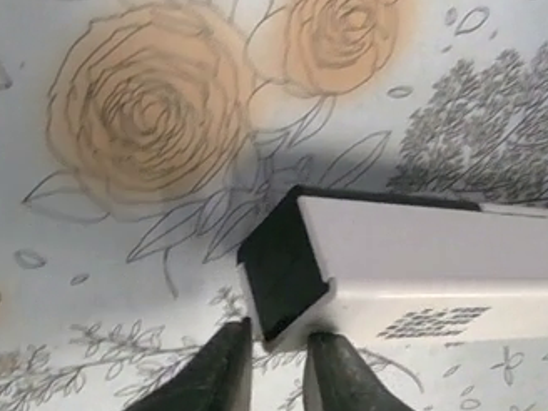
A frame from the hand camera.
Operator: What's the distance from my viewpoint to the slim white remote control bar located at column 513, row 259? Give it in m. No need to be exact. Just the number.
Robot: 0.16
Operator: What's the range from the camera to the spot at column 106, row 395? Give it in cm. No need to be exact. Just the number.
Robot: 16
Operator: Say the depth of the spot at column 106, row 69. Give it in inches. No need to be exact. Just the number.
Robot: 5
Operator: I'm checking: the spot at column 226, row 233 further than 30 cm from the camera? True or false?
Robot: false
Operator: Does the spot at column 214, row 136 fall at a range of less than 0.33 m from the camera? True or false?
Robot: true
